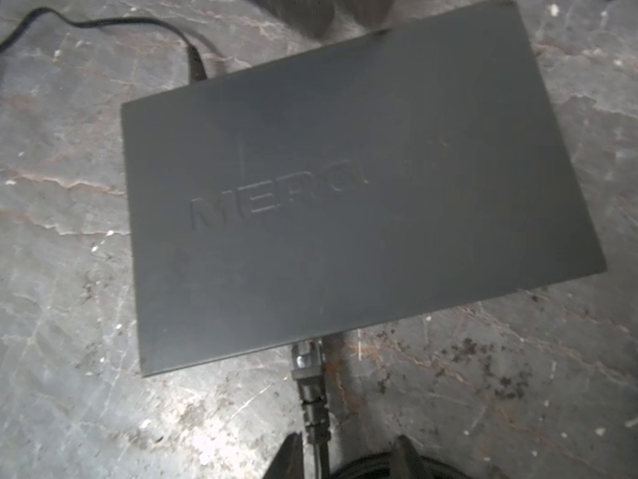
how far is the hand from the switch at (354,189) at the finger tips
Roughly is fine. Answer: 3 inches
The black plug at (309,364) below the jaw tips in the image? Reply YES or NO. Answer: NO
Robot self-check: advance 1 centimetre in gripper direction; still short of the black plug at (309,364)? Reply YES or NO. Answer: YES
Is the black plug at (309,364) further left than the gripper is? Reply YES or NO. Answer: YES
